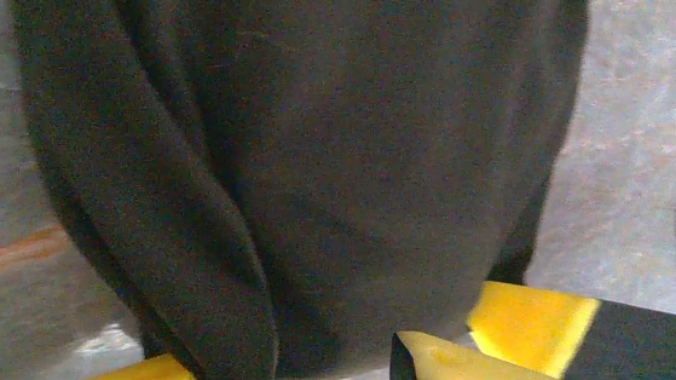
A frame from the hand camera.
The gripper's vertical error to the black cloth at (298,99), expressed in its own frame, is 0.039m up.
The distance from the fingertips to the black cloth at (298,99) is 0.061m.
